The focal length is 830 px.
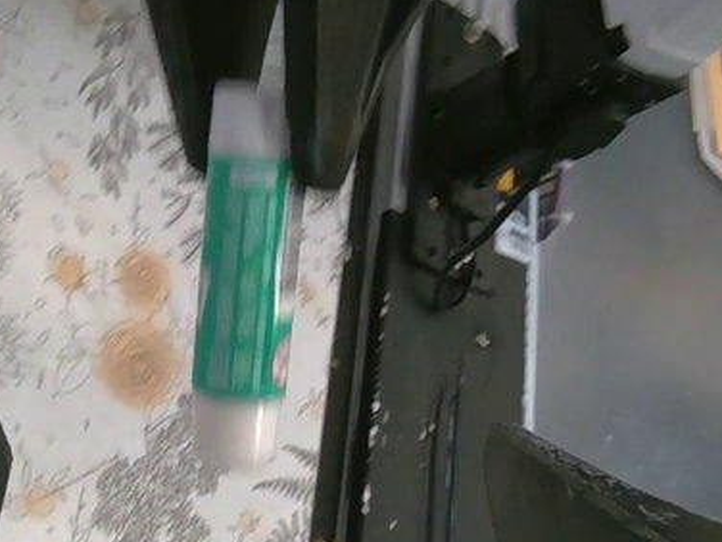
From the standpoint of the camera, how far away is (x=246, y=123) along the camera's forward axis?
0.153 m

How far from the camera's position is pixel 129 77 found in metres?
0.417

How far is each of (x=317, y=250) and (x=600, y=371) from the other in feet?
0.805

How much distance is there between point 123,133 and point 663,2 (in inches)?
10.34

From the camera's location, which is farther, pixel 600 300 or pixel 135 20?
pixel 600 300

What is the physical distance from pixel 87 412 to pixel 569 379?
341mm

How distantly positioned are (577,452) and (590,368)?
0.210 ft

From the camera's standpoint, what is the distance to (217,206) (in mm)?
156

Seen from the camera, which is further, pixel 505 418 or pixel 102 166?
pixel 505 418

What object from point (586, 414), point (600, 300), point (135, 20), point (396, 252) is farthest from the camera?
point (600, 300)

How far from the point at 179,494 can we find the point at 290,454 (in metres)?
0.067

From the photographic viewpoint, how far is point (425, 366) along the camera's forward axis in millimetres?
491

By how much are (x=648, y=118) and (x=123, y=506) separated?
0.565 metres

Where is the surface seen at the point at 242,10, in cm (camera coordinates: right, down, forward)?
(-2.4, -5.2, 16.7)

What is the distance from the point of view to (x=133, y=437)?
36.2 cm

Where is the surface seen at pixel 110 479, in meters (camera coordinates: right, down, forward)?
(-0.111, 0.092, 0.349)

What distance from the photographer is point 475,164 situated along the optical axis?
1.737 feet

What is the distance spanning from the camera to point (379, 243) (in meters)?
0.498

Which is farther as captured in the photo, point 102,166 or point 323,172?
point 102,166

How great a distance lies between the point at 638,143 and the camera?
2.352 ft

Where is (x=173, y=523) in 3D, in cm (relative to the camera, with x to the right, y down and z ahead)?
(-8.6, 11.6, 36.3)

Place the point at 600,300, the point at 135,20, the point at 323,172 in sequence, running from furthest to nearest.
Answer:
the point at 600,300
the point at 135,20
the point at 323,172

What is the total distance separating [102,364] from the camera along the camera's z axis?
1.191 ft
